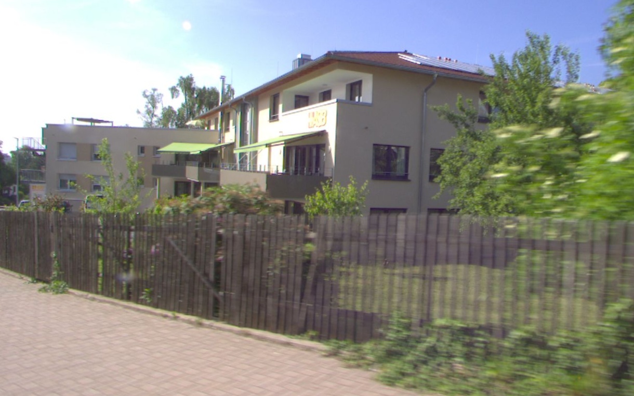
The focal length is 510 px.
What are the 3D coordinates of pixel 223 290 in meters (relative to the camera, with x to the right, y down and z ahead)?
(-1.17, 1.14, 6.75)

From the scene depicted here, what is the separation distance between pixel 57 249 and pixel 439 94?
772 inches

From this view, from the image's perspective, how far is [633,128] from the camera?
405cm

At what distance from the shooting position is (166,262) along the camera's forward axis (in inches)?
271

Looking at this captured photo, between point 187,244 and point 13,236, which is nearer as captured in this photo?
point 187,244

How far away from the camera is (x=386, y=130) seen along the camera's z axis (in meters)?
23.9

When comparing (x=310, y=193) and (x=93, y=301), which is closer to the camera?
(x=93, y=301)

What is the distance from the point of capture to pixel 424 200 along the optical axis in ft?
81.7

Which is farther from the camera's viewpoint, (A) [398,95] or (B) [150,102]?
(B) [150,102]

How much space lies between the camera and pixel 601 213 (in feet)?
12.2

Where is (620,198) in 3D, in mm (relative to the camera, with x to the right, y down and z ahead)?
(2309, 2, 3631)

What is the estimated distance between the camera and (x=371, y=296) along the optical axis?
40.5ft

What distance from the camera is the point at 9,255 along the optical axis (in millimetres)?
11626

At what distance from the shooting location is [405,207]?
24.5 meters

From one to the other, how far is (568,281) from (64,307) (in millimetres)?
6692

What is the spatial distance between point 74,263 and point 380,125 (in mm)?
16955

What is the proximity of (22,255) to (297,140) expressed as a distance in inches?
597

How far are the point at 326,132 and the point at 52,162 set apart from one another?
39736 mm

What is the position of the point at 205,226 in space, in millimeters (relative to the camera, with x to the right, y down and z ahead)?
(-1341, 332, 6476)

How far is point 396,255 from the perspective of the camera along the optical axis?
4.38m

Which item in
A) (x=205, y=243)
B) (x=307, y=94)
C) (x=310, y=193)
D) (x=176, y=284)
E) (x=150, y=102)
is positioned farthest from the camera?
(x=150, y=102)

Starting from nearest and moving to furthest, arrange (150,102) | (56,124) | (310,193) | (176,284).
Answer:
(176,284) → (310,193) → (56,124) → (150,102)

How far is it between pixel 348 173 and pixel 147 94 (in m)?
57.0
